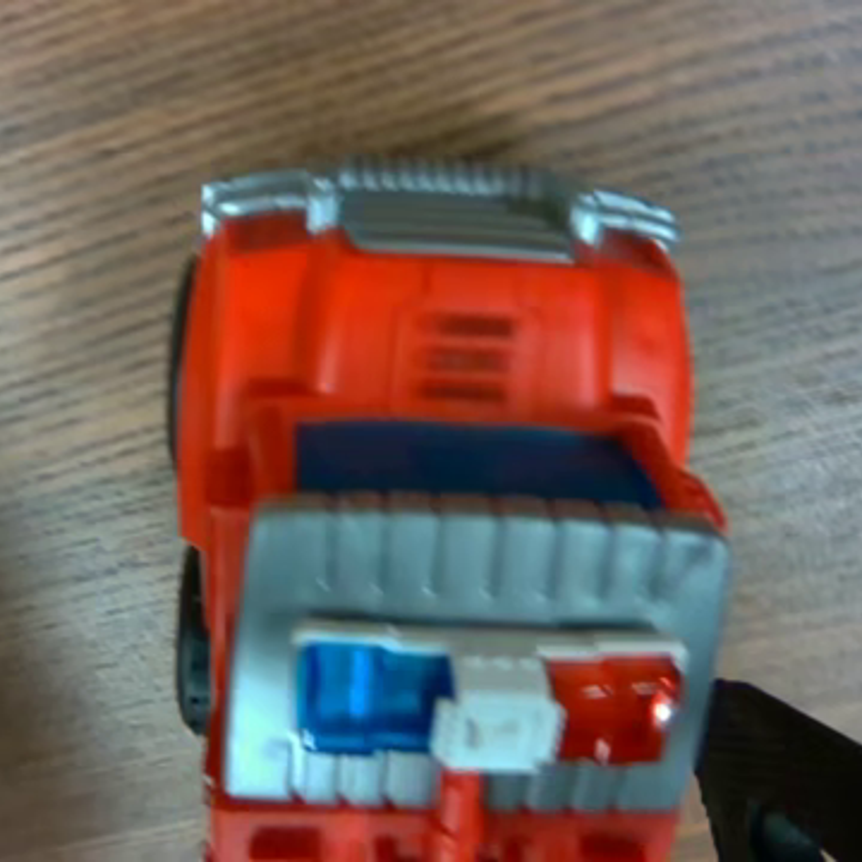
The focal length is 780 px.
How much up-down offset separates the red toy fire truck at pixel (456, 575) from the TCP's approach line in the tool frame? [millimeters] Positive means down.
-36
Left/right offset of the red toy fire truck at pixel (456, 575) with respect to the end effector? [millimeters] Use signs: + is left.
-11
